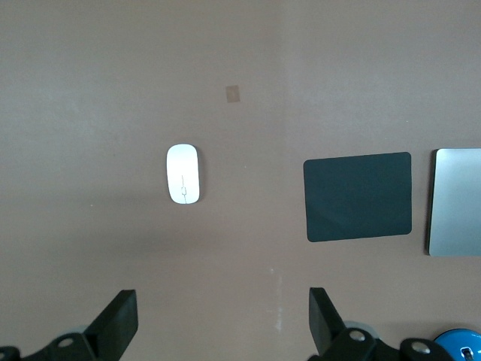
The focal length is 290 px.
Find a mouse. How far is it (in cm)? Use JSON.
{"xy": [183, 159], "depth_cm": 54.1}
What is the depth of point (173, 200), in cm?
55.8
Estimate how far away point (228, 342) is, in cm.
60.5
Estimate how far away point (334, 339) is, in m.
0.107
